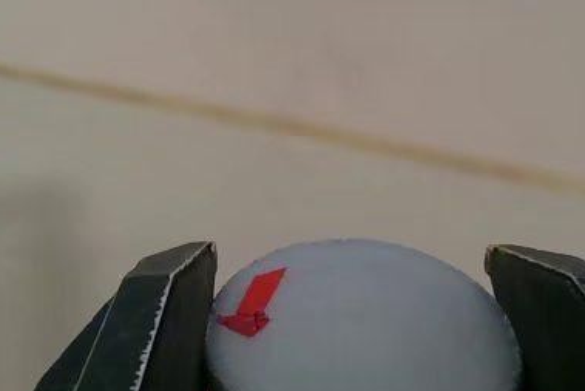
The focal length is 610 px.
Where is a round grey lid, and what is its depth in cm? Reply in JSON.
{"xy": [360, 367], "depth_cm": 8.1}
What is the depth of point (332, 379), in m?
0.079
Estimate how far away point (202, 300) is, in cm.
8.9
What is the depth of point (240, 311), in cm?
9.1
